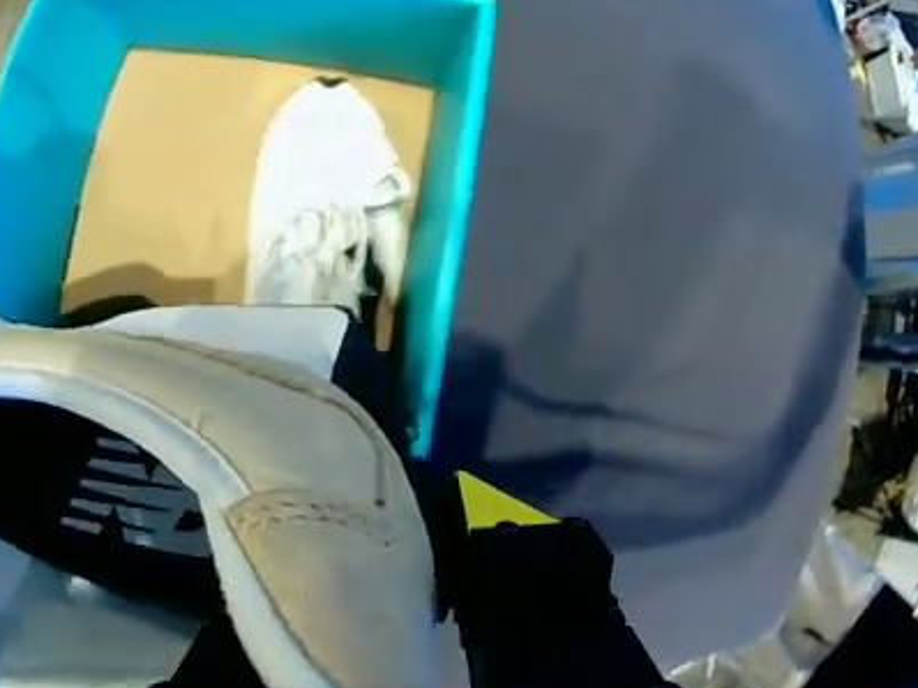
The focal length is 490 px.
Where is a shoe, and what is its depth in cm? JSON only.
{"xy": [333, 185], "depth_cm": 28.4}
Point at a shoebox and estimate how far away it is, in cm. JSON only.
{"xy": [153, 68], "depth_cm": 34.0}
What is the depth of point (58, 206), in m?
0.301
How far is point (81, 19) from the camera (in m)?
0.254
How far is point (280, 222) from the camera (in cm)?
27.4
